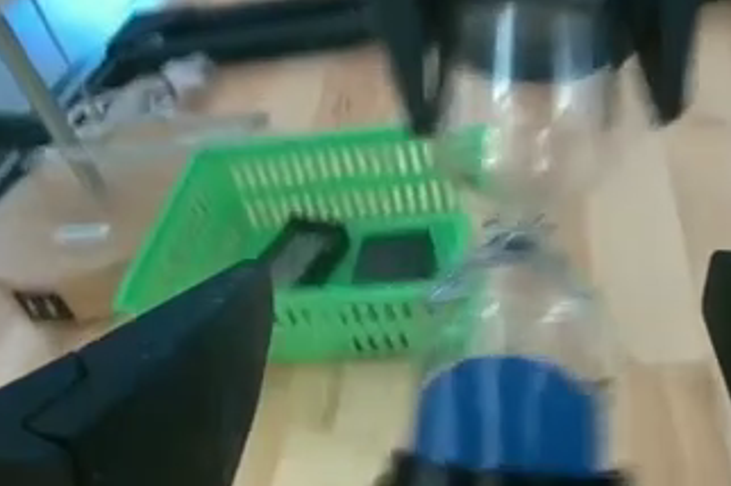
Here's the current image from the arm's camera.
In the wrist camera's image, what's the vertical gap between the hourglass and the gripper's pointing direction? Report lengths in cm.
2.6 down
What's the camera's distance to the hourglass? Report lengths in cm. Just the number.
10.7
